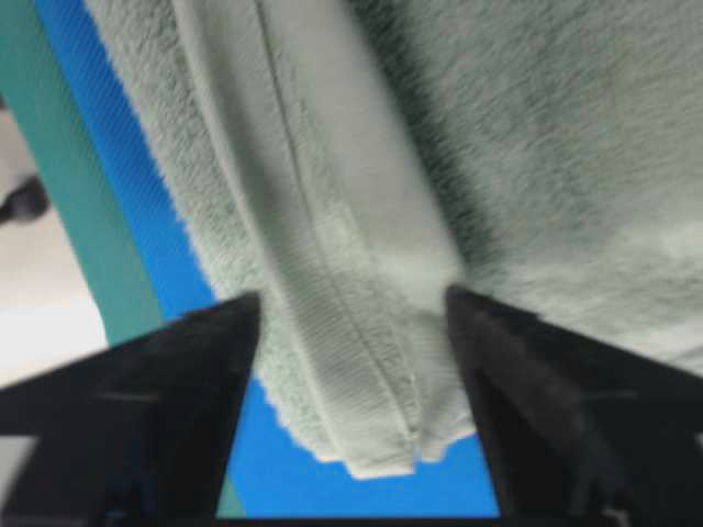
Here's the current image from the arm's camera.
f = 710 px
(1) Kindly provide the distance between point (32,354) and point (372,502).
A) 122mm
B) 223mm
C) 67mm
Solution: A
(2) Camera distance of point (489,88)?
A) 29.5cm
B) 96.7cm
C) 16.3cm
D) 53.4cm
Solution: C
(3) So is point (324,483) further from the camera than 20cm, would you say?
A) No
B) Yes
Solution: B
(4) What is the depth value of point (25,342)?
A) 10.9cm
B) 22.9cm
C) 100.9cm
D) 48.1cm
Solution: B
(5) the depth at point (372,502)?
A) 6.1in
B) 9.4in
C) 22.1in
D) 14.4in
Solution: B
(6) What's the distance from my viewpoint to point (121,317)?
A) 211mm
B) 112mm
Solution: A
